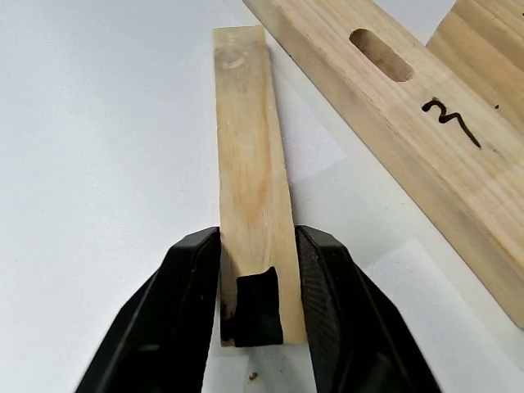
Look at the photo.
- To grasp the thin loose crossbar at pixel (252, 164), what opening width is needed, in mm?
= 28
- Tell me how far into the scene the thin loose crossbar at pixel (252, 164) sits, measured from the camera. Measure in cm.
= 10.2
